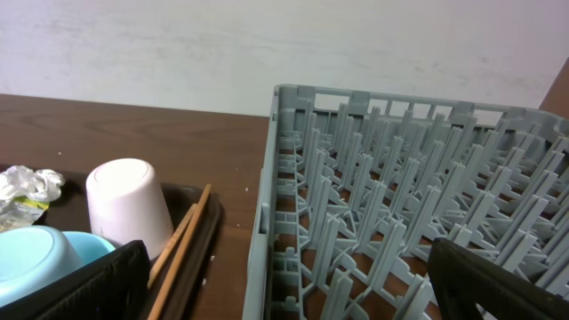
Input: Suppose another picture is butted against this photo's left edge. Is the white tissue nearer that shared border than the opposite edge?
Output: yes
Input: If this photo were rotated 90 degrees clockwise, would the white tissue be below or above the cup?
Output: above
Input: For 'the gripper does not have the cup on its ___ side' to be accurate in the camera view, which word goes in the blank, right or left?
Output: right
